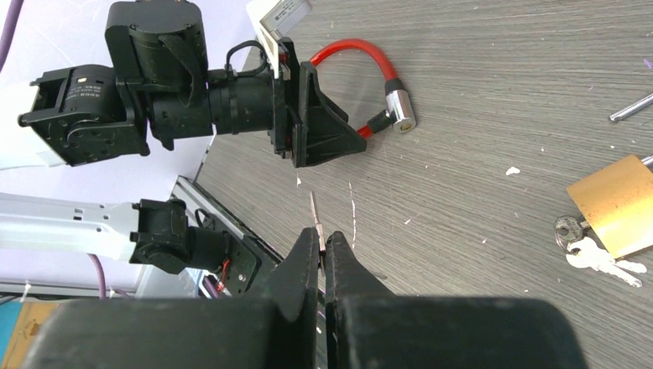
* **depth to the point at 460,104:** 35.1 cm
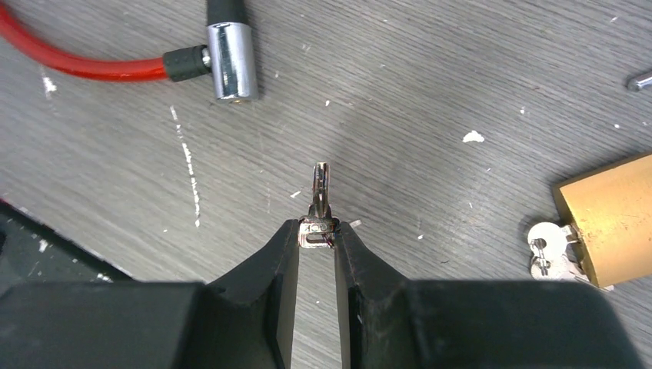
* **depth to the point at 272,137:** 20.2 cm
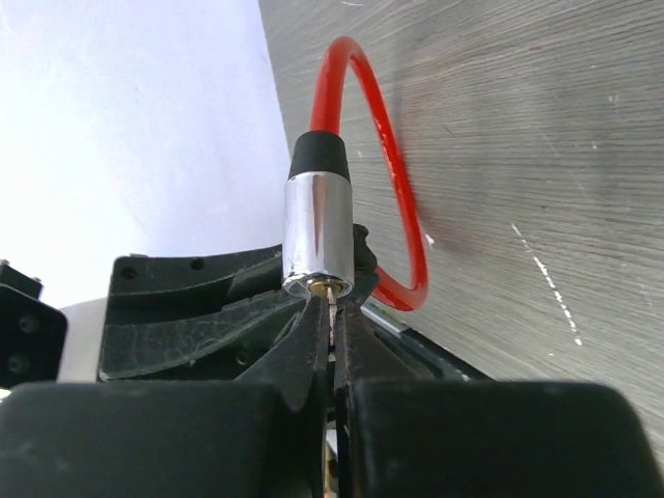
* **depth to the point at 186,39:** 62.2 cm
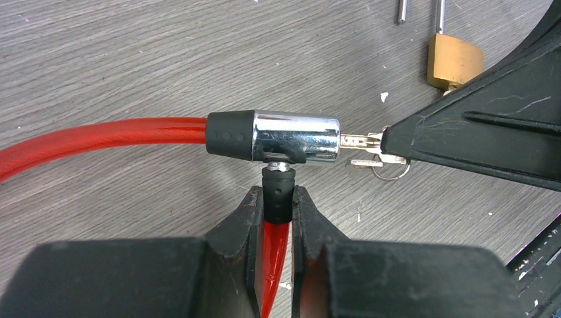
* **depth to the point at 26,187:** 16.3 cm
